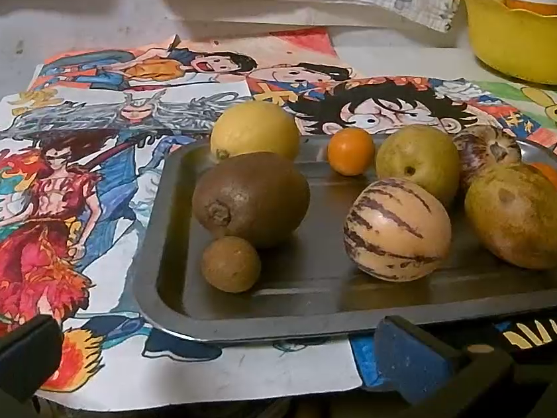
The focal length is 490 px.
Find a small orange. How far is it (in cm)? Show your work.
Position in the image: (350, 152)
Edges: (350, 128), (350, 176)
Apparent span = 176 - 128 = 48 px
True span: about 3.3 cm
Depth = focal length * true span / apparent span = 490 * 3.3 / 48 = 33.7 cm
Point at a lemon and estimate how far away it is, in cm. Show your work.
Position in the image: (254, 132)
Edges: (212, 129), (299, 130)
Apparent span = sqrt((299 - 212)^2 + (130 - 129)^2) = 87 px
True span: about 5.7 cm
Depth = focal length * true span / apparent span = 490 * 5.7 / 87 = 32.1 cm
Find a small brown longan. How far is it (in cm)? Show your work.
Position in the image: (231, 263)
Edges: (201, 261), (260, 268)
Apparent span = sqrt((260 - 201)^2 + (268 - 261)^2) = 59 px
True span: about 2.8 cm
Depth = focal length * true span / apparent span = 490 * 2.8 / 59 = 23.3 cm
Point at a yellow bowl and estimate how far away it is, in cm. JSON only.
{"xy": [534, 43], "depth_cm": 46.4}
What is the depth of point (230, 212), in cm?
24.3
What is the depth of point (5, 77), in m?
0.627
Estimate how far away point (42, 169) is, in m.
0.346
